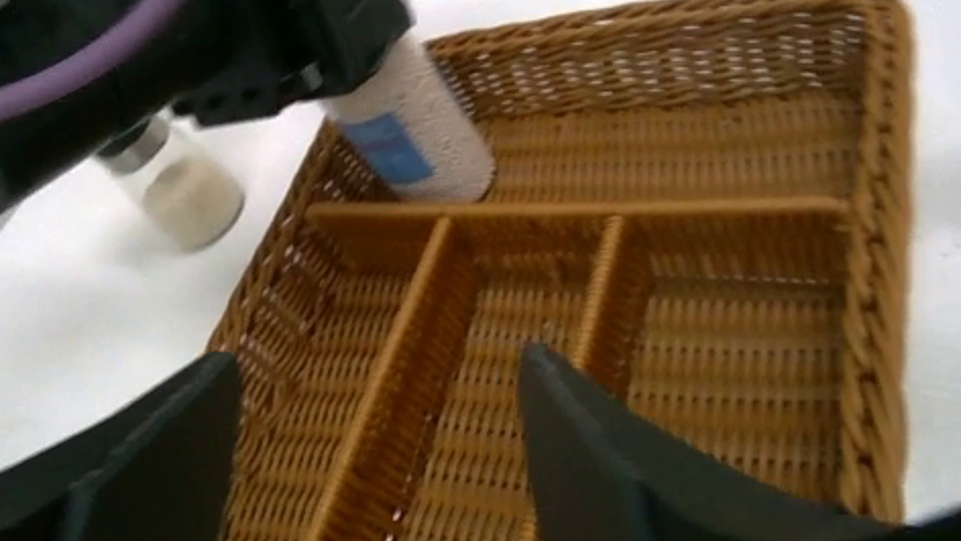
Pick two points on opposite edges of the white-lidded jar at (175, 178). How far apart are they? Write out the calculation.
Real span: about 5.4 cm
Edge pixels: (145, 209), (203, 151)
Span in the image = sqrt((203 - 145)^2 + (209 - 151)^2) = 82 px
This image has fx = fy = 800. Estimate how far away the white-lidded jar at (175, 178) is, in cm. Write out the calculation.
Distance from the camera = focal length * real span / span in the image = 800 * 5.4 / 82 = 52.7 cm
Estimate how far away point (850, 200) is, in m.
0.287
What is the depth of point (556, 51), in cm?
43.0
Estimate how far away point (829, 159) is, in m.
0.355
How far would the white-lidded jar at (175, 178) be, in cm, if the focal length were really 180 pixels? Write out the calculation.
Distance from the camera = focal length * real span / span in the image = 180 * 5.4 / 82 = 11.9 cm
